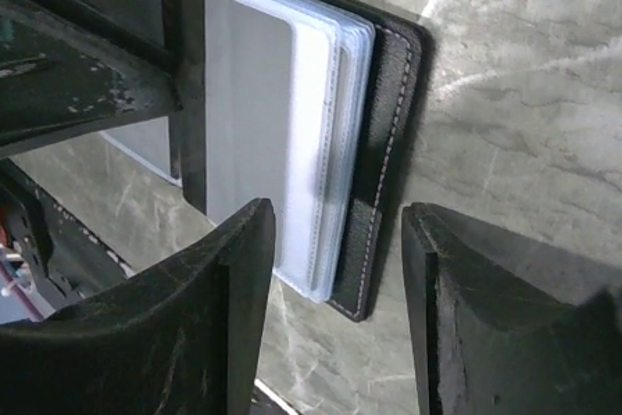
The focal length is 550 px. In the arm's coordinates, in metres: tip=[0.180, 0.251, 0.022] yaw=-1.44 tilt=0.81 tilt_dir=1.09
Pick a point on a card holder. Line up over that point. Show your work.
Card holder: at (401, 43)
Spot straight below the gripper: (362, 197)
Offset right in the picture ≈ 0.010 m
Offset up in the picture ≈ 0.045 m
Picture right, in the arm's axes = (cos(yaw), sin(yaw)) = (cos(-1.44), sin(-1.44)) = (0.130, -0.991)
Picture up, in the arm's axes = (-sin(yaw), cos(yaw)) = (0.991, 0.130)
Move = offset right · picture right + offset up · picture up = 0.010 · (0.130, -0.991) + 0.045 · (0.991, 0.130) = (0.046, -0.004) m
New position = tip + move = (0.180, 0.251) + (0.046, -0.004) = (0.226, 0.247) m
Distance to move = √(0.046² + (-0.004)²) = 0.046 m
Already lined up (within 0.02 m)? 0.046 ≥ 0.02, so no
